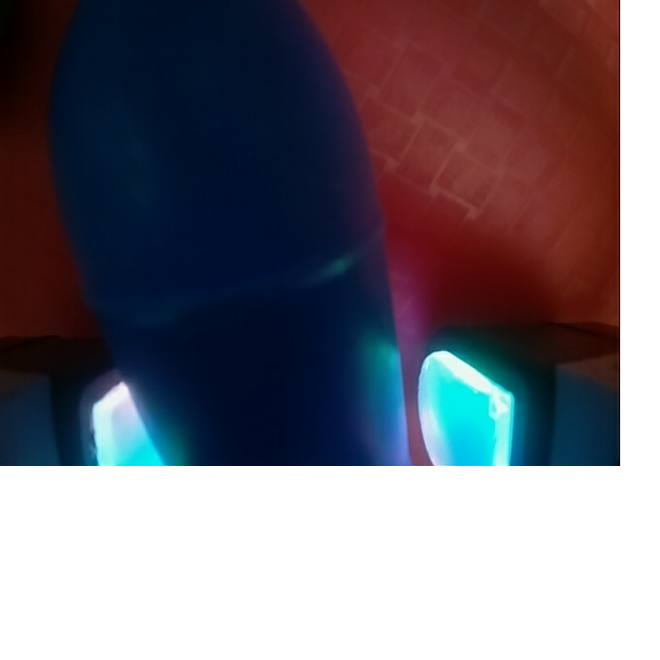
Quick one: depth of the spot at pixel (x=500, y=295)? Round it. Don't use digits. Seven centimetres.
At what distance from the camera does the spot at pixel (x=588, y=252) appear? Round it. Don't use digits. Seven centimetres.
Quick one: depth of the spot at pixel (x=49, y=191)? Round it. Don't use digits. Six centimetres.
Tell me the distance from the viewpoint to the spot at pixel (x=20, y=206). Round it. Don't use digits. Six centimetres.
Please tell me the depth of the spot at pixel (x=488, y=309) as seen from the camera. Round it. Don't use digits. Seven centimetres.
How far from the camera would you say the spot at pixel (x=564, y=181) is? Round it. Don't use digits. Six centimetres.
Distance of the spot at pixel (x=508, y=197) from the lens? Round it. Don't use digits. Six centimetres.
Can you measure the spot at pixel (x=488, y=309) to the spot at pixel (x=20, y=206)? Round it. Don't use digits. Ten centimetres.
